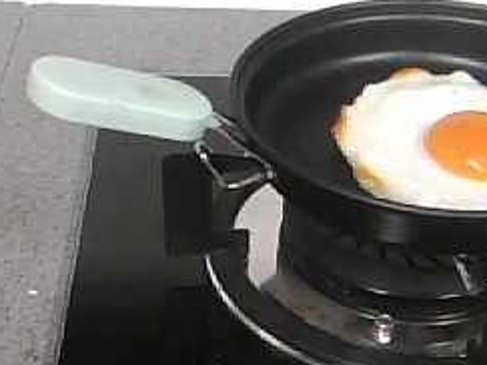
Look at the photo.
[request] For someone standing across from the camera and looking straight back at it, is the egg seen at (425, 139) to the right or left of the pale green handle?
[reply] left
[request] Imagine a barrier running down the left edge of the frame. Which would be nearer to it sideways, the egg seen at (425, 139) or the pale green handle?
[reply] the pale green handle
